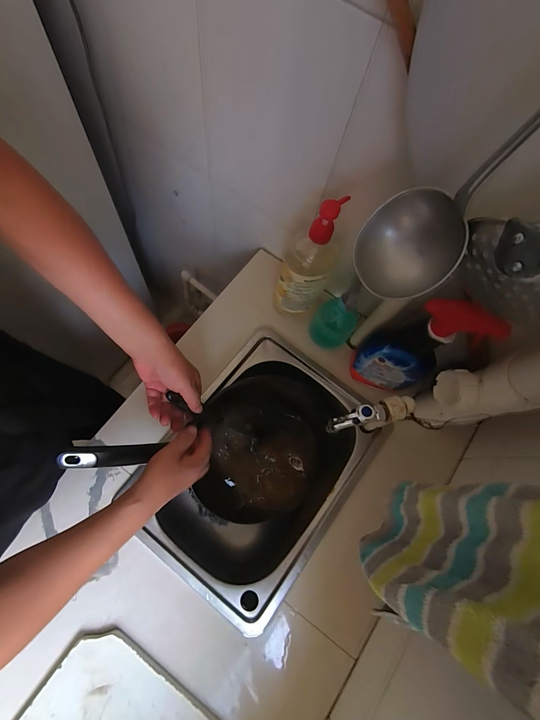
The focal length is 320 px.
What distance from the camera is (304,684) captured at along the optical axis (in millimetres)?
490

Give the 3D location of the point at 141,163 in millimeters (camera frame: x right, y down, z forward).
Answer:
(-355, -525, 863)

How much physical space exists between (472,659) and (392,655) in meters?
0.385

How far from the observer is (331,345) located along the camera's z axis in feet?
2.213

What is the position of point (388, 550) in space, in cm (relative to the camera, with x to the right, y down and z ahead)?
(13.7, 22.9, 37.2)

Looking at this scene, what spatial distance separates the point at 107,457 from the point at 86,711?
384mm

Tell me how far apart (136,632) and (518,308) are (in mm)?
686

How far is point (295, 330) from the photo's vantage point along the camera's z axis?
0.689 m

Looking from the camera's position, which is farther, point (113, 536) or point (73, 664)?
point (73, 664)

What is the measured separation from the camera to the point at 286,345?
2.222ft

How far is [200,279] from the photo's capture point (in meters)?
1.098

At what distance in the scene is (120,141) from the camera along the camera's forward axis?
841 millimetres

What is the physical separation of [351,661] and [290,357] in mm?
535

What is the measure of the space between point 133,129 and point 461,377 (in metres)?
0.916

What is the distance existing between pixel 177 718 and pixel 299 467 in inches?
17.28

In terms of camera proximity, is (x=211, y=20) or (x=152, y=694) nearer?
(x=152, y=694)

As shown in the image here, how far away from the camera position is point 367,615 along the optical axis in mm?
513

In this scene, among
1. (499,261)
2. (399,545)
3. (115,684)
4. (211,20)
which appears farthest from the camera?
(211,20)

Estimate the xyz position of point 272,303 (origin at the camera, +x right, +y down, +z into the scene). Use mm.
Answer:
(-1, -116, 691)

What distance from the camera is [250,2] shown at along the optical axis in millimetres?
453

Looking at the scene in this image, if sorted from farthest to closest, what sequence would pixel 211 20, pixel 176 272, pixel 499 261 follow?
pixel 176 272
pixel 211 20
pixel 499 261

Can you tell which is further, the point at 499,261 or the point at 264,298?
the point at 264,298

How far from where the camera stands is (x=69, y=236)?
1.067 feet
